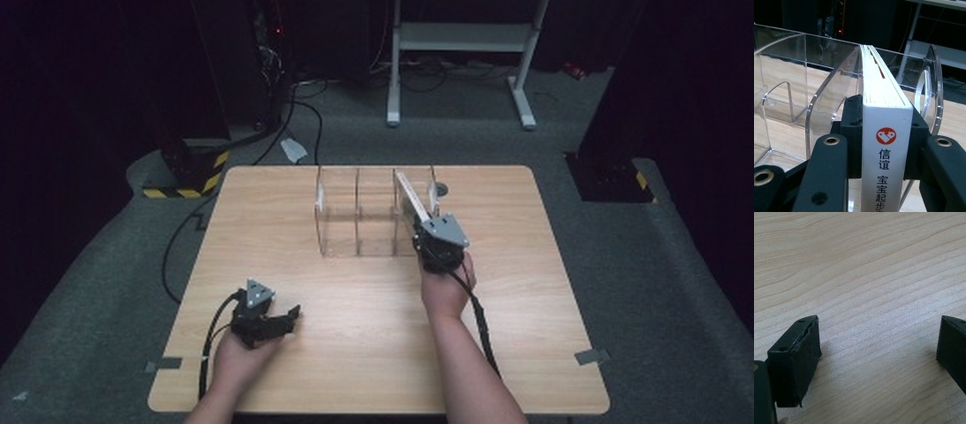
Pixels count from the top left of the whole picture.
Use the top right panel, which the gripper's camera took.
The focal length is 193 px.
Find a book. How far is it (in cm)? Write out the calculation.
Pixel: (886, 106)
Edges: (862, 128), (910, 128)
Size in the image = 910 - 862 = 48 px
Physical size: about 1.8 cm
Depth = focal length * physical size / size in the image = 193 * 1.8 / 48 = 7.2 cm
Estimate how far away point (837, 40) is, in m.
0.240
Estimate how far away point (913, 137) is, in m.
0.077
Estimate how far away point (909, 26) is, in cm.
161.9
